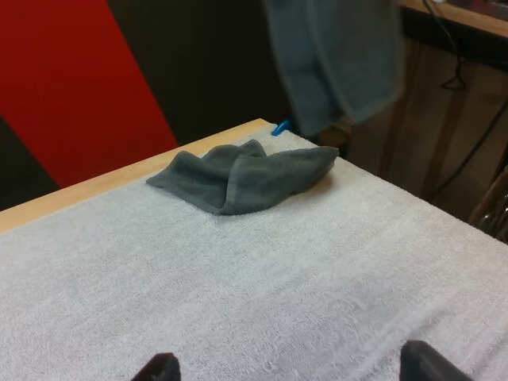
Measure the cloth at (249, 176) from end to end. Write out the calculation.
Physical size ≈ 24.7 cm
Edge pixels: (167, 190), (333, 163)
Apparent size = √((333 - 167)² + (190 - 163)²) = 168 px
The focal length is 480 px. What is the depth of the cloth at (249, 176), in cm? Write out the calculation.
Depth = focal length · physical size / apparent size = 480 · 24.7 / 168 = 70.6 cm
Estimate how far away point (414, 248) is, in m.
0.625
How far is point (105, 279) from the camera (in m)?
0.551
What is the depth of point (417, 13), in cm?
120.6
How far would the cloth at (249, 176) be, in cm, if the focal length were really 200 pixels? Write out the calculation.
Depth = focal length · physical size / apparent size = 200 · 24.7 / 168 = 29.4 cm
